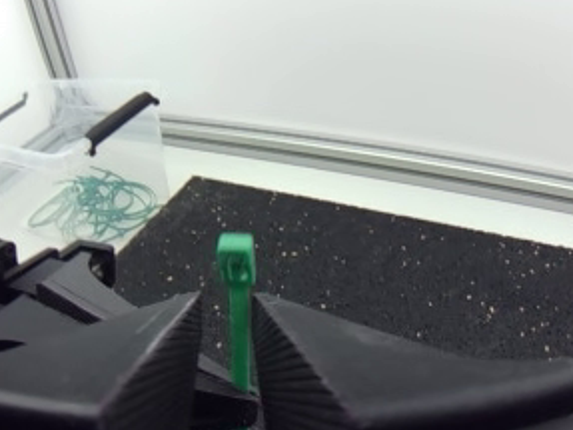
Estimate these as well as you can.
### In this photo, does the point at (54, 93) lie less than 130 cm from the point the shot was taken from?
yes

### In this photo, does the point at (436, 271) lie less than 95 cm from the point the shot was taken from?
yes

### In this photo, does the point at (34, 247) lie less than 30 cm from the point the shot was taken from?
no

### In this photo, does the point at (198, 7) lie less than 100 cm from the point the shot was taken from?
yes

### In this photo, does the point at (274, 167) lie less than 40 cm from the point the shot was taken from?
no

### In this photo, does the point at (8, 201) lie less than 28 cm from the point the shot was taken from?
no

